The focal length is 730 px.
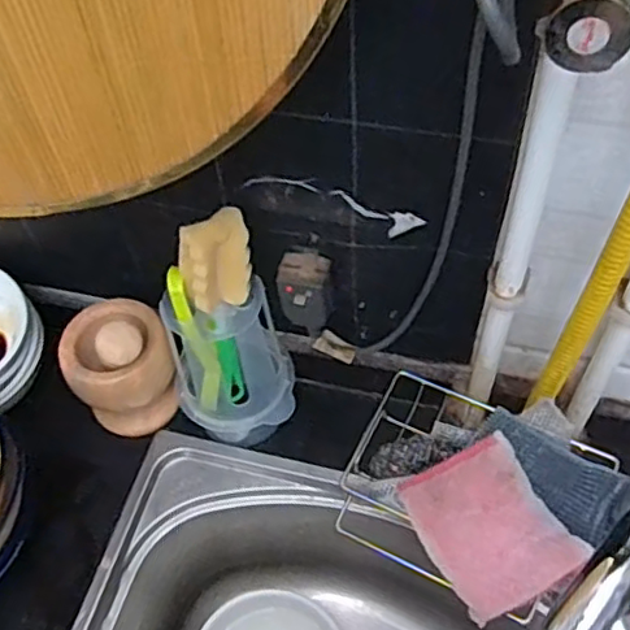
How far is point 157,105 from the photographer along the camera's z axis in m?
0.393

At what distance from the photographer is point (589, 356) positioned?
612 mm

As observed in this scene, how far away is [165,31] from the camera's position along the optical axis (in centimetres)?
35.8

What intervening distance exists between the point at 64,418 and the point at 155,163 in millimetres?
393

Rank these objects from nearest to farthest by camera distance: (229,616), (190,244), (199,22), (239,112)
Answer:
(199,22) → (239,112) → (190,244) → (229,616)

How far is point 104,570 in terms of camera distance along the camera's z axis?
2.142 feet

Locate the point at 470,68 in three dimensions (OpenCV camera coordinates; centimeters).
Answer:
(9.2, -14.7, 44.4)

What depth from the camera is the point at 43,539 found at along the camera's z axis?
679 mm

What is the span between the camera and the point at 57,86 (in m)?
0.381

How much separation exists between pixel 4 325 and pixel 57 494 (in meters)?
0.190

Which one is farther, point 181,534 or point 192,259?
point 181,534

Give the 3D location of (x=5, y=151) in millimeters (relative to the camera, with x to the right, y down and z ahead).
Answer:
(-177, -93, 418)

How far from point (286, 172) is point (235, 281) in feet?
0.310

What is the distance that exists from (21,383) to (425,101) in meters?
0.481

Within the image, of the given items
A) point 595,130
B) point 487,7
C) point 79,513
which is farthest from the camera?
point 79,513

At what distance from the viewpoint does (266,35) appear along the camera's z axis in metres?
0.358

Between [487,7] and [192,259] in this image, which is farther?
[192,259]

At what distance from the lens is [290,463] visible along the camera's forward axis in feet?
2.364

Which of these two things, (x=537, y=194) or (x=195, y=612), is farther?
(x=195, y=612)

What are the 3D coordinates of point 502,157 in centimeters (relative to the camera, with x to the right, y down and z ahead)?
(12.3, -10.3, 48.9)

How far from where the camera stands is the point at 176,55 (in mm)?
368

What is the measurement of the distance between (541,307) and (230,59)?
1.160 ft

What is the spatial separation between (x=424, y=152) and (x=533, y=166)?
3.20 inches
